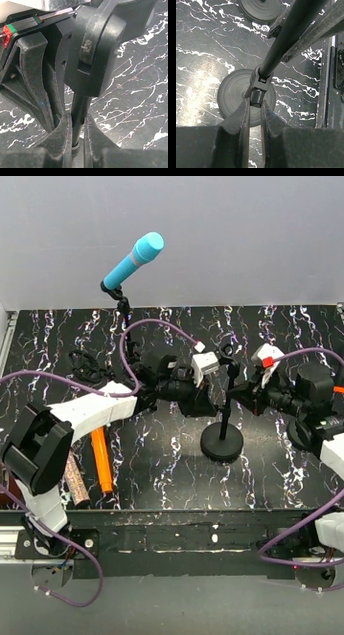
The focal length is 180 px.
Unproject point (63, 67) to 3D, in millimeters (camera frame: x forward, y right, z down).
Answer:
(180, -20, -16)

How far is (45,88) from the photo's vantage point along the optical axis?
186 millimetres

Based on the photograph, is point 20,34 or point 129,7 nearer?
point 129,7

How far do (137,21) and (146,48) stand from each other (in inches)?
14.87

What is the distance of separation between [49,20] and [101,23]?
81 mm

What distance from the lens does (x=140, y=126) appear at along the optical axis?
1.146 feet

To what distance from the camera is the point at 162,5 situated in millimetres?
526

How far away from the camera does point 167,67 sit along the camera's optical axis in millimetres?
418

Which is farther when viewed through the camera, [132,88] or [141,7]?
[132,88]

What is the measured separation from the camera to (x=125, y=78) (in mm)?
405

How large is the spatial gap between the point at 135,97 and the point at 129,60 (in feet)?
0.31

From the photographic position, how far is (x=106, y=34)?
0.08 metres

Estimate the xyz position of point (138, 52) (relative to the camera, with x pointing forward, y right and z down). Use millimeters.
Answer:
(441, 131, -75)

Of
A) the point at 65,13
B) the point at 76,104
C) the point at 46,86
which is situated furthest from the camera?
the point at 46,86

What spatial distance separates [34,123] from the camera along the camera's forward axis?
35.4 centimetres

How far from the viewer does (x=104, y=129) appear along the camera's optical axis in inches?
13.67

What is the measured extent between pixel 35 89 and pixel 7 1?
7.6 centimetres

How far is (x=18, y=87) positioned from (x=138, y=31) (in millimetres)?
132

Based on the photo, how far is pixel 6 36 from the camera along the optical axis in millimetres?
128

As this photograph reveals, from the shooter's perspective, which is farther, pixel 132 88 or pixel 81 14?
pixel 132 88

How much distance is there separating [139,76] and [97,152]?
0.36m

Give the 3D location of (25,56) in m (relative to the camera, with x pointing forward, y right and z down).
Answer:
(0.129, -0.041, -0.020)

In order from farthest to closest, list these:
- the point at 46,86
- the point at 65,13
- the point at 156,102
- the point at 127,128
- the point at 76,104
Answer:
the point at 156,102, the point at 127,128, the point at 46,86, the point at 65,13, the point at 76,104
